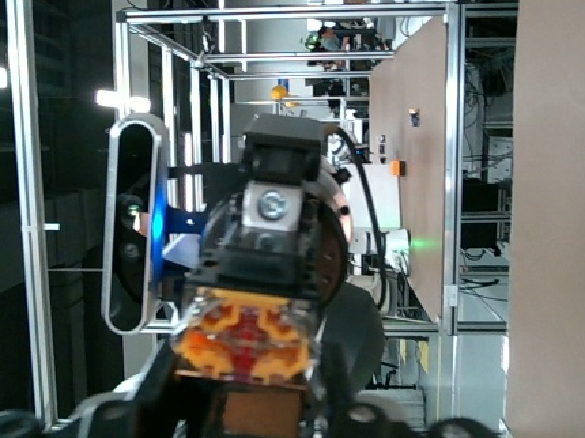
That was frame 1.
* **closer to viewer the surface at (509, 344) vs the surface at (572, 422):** surface at (572, 422)
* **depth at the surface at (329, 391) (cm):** 13
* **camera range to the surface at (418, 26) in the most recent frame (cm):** 225
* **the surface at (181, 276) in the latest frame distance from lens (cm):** 31
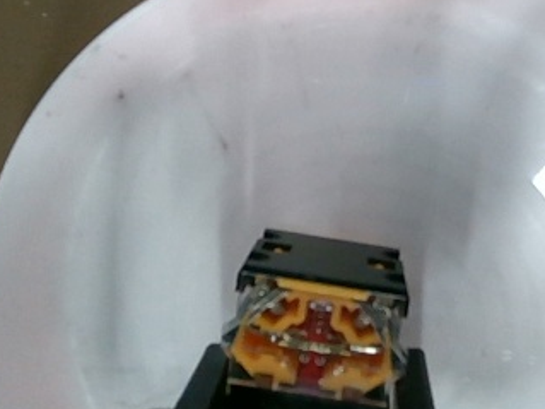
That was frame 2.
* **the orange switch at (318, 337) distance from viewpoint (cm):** 14
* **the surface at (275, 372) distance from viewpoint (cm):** 14
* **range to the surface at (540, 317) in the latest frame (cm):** 16
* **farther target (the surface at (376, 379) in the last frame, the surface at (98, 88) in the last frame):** surface at (98, 88) in the last frame
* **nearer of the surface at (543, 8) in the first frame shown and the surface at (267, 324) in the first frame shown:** surface at (267, 324) in the first frame shown
